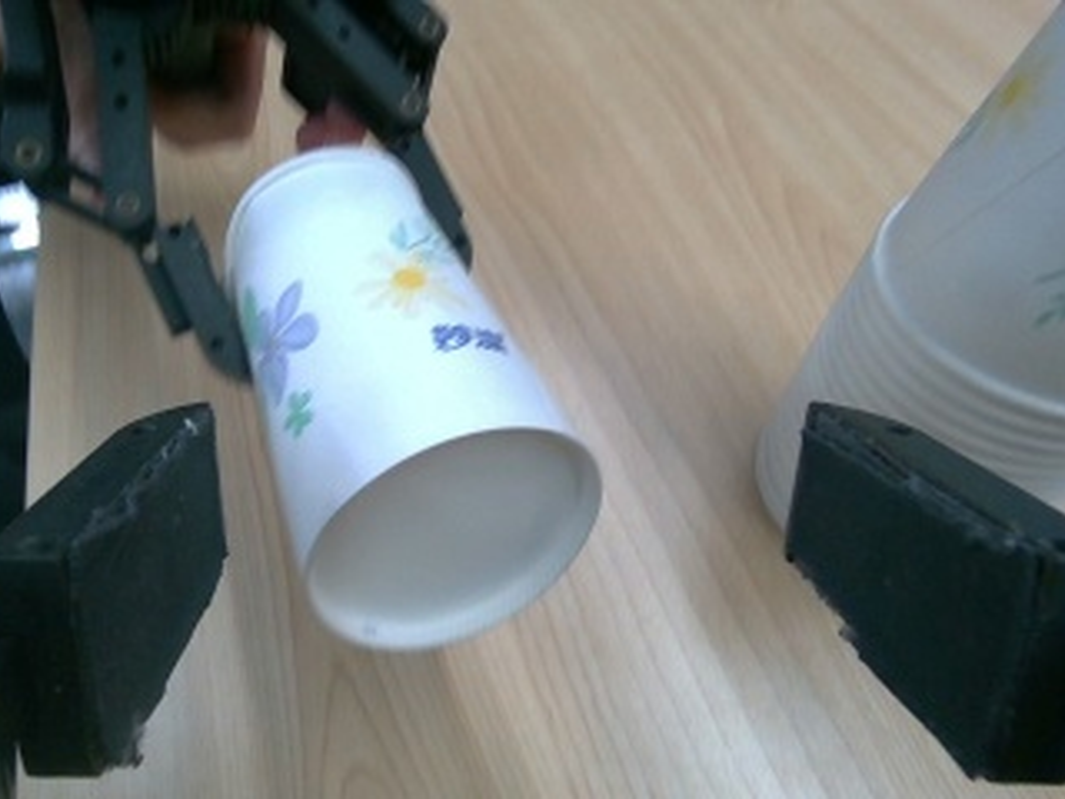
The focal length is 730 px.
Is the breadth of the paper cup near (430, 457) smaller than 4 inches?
yes
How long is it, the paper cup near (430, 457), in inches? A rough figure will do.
4
